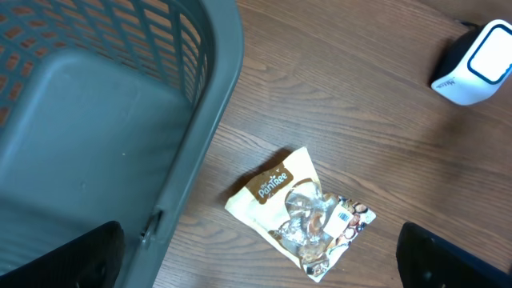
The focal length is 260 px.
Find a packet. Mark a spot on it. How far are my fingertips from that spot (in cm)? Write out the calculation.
Where the fingertips would meet: at (254, 236), depth ≈ 9.5 cm
Packet: at (308, 221), depth ≈ 41.5 cm
Forward = object depth - fingertip depth = 41.5 - 9.5 = 32.0 cm
Right of the fingertips ≈ 8.2 cm
Down from the fingertips ≈ 8.8 cm
Distance = √(forward² + right² + down²) = √(32.0² + 8.2² + 8.8²) = 34.2 cm
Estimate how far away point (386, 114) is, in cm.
48.5
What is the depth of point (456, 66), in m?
0.452
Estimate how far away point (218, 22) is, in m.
0.156
